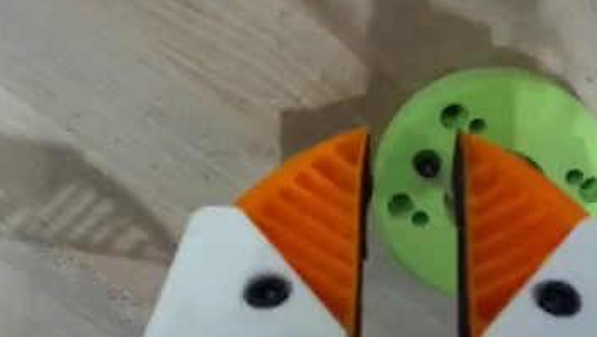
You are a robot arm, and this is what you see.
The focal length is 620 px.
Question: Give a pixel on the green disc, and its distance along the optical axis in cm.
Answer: [531, 143], 20.6 centimeters

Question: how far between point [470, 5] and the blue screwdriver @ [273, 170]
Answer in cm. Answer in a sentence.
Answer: I don't see the blue screwdriver anywhere in the frame.

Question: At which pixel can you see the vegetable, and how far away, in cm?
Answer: I don't see any vegetable in this image.

